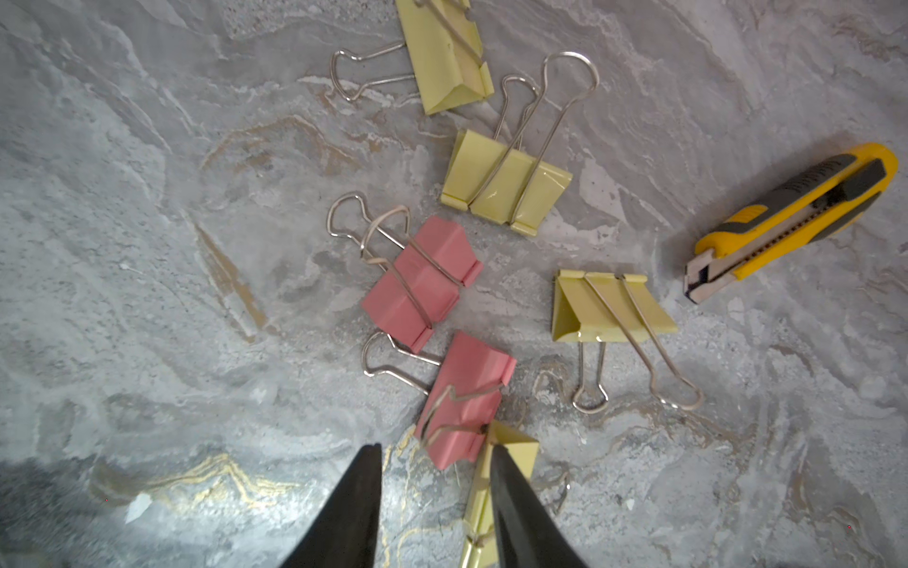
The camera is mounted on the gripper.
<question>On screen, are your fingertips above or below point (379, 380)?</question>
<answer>below</answer>
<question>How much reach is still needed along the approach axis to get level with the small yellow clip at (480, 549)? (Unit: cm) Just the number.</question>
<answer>0.8</answer>
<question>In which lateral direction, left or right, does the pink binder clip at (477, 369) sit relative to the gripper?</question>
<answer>right</answer>
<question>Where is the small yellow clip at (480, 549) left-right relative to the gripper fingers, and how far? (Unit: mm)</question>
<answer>right: 18</answer>
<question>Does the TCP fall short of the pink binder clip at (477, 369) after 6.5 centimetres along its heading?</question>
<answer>no</answer>
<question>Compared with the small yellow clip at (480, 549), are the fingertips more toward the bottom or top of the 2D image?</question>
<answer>top</answer>
